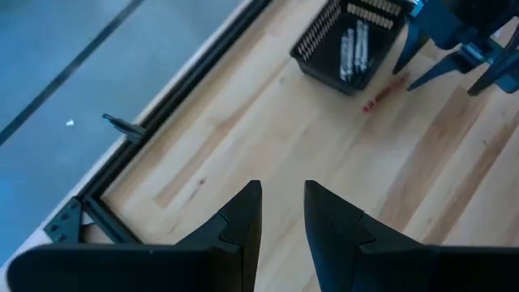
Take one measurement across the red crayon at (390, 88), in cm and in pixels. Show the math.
Actual size ≈ 9.0 cm
Edges: (363, 110), (409, 74)
Size in pixels = √((409 - 363)² + (110 - 74)²) = 58 px
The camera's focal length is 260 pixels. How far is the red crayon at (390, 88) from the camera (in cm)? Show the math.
Depth = focal length × actual size / size in pixels = 260 × 9.0 / 58 = 40.3 cm
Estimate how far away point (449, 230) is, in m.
0.322
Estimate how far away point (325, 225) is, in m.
0.078
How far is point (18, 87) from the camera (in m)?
1.592
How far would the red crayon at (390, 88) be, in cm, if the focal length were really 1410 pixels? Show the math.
Depth = focal length × actual size / size in pixels = 1410 × 9.0 / 58 = 218.8 cm
